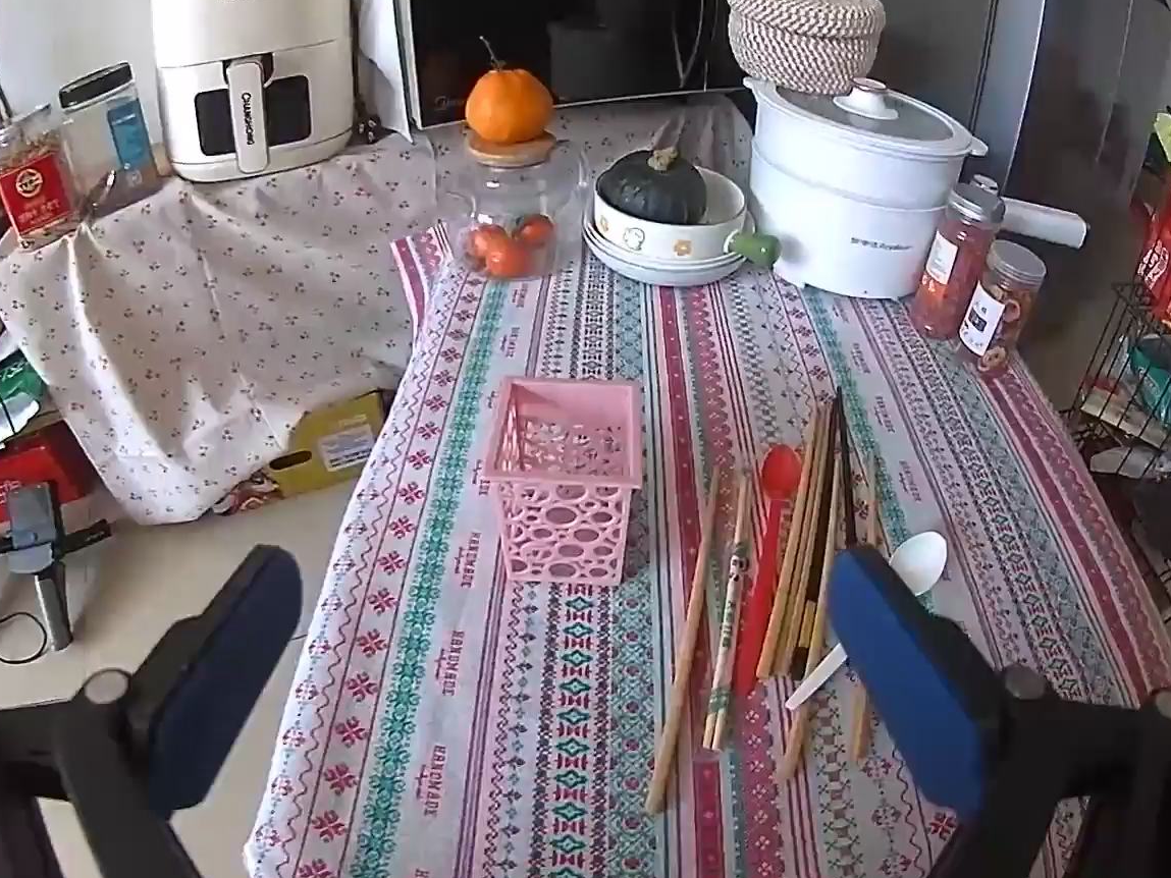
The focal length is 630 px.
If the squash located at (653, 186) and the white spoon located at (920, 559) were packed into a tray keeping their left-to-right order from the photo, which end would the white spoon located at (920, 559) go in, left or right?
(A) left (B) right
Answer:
(B) right
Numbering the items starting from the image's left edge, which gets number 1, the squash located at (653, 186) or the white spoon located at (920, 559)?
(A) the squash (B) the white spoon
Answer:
(A) the squash
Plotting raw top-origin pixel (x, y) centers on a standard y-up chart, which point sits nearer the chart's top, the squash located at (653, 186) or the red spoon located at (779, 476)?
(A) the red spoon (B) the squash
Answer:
(A) the red spoon
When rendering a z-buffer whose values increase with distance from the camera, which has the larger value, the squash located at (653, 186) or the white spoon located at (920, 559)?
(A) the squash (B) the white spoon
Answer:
(A) the squash
